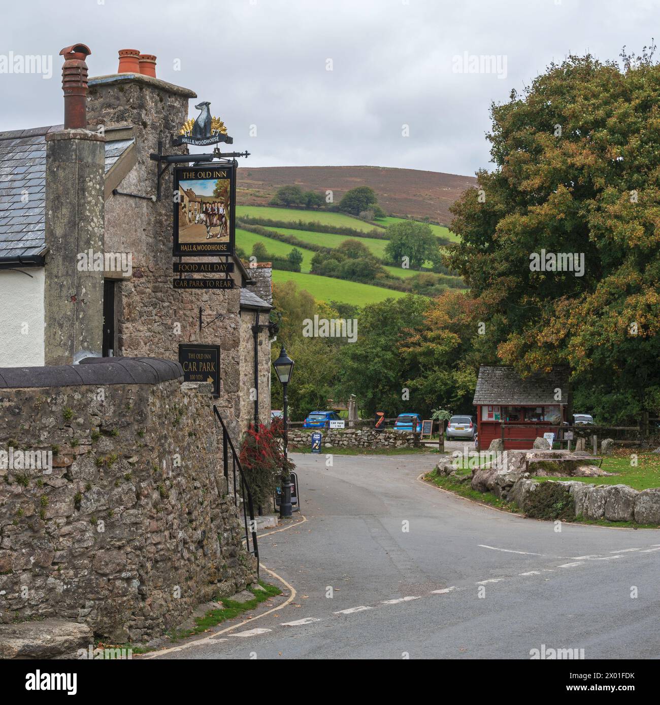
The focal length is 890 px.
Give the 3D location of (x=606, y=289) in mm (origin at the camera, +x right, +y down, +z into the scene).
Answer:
(10031, -2289, 32219)

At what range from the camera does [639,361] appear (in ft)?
115

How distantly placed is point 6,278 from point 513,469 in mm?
16570

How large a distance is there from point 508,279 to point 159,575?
29705 millimetres

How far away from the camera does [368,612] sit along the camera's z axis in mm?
11578

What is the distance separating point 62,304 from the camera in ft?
42.2

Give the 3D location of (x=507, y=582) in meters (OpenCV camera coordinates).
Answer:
(2.72, 3.52, 13.60)

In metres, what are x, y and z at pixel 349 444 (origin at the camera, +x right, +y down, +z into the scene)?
(0.92, 4.45, 43.00)

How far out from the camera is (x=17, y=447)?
348 inches

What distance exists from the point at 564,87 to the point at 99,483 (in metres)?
32.1

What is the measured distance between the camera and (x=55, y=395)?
9.05m

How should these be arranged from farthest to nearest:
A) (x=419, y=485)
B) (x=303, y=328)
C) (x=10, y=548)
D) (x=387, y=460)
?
(x=303, y=328) > (x=387, y=460) > (x=419, y=485) > (x=10, y=548)

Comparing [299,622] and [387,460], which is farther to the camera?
[387,460]

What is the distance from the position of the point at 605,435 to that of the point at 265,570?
82.7ft

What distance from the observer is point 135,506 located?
31.1 ft

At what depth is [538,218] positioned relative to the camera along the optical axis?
3412 centimetres

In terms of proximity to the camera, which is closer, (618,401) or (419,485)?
(419,485)

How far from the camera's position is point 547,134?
35.4 m

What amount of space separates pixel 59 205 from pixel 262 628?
6541mm

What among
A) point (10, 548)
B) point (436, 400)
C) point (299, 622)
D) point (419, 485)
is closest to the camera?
point (10, 548)

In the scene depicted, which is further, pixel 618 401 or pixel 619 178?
pixel 618 401

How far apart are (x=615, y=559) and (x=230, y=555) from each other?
7.00 metres

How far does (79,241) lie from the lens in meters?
12.7
